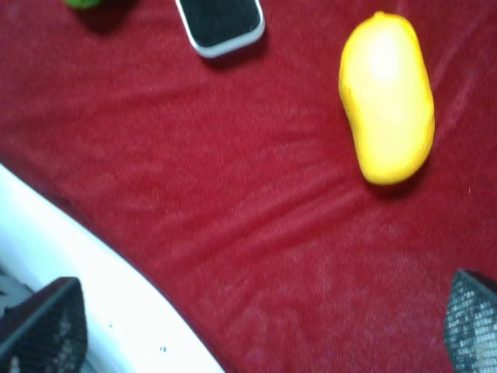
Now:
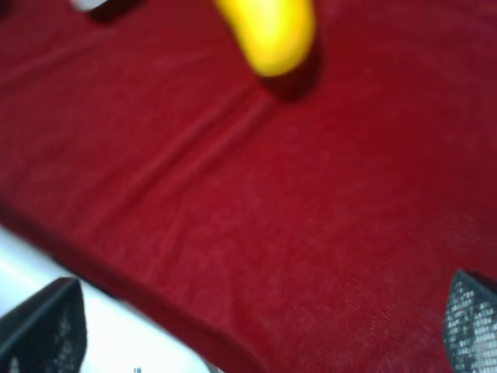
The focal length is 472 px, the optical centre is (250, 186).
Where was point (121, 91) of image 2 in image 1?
[222, 143]
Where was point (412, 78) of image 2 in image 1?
out of view
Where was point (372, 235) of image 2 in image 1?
[426, 345]
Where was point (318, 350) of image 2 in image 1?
out of view
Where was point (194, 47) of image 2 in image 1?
[304, 118]
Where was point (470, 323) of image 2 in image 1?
on the gripper
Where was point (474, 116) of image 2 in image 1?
out of view
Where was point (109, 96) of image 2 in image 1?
[209, 145]
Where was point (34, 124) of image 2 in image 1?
[132, 154]
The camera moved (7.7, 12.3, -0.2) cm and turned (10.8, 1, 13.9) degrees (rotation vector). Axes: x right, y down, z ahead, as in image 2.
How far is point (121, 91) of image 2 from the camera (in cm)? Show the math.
In image 1: (222, 143)
Lens distortion: small
With the camera's turn undone = (222, 143) rotated by (-10.8, -1, -13.9) degrees = (215, 240)
Shift in y = 240 - 91 = 149 px
Pixels from centre = 240 - 186 = 54 px
Depth = (focal length * move down - pixels from centre * move ahead) / shift = (472 * 12.3 - 54 * (-0.2)) / 149 = (5805.6 - (-10.8)) / 149 = 5816.4 / 149 = 39.0 cm
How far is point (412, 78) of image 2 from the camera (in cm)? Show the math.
In image 1: out of view, so can't triangulate
Depth by eye: about 37.5 cm
